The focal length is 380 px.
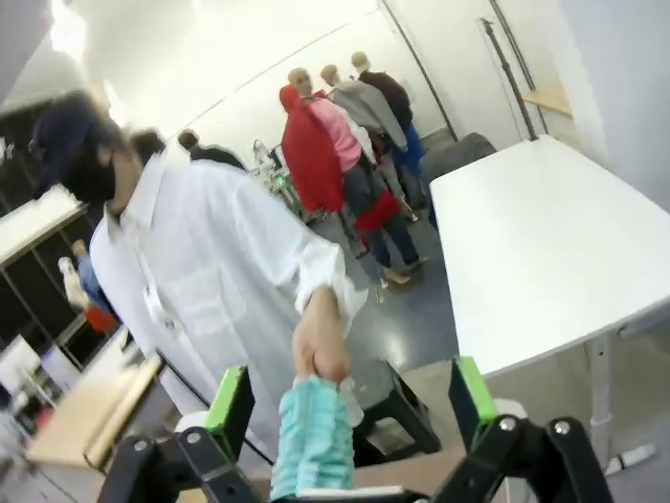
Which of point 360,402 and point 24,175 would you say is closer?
point 360,402

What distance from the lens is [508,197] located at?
1101mm

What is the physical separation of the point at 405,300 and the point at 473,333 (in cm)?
163.3

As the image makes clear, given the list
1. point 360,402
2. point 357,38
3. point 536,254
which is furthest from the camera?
point 357,38

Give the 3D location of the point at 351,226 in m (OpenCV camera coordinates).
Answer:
(0.127, -0.266, 2.968)

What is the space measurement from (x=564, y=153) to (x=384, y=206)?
1411mm

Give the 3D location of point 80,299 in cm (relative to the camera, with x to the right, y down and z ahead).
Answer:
(-369.2, 55.8, 457.8)

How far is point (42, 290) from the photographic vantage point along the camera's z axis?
575.5cm

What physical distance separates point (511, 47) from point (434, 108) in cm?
107.5

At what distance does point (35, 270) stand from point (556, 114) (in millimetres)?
8167

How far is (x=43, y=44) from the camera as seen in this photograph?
12.579 ft

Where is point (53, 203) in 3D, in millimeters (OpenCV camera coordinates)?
(-5556, -1120, 5938)

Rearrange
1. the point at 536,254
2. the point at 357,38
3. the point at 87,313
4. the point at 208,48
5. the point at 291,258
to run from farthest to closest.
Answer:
the point at 87,313
the point at 208,48
the point at 357,38
the point at 536,254
the point at 291,258

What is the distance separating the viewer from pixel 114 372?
176.1 centimetres

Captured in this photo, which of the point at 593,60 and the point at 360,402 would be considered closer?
the point at 593,60

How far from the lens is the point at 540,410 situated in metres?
1.251

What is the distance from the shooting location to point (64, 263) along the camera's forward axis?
4.508 meters

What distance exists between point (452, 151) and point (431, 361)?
1.225 m

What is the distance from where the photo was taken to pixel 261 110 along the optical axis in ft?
13.462

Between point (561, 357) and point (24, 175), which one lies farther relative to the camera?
point (24, 175)

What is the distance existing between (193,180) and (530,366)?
1503mm

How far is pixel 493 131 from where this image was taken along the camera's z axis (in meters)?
3.309

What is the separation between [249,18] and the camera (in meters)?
3.511
